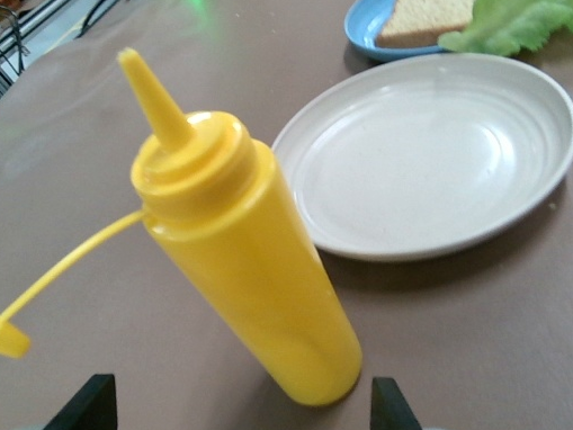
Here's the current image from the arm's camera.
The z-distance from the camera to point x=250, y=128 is 423 mm.
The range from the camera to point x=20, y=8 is 1597 mm.
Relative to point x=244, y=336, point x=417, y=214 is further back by 105 mm.
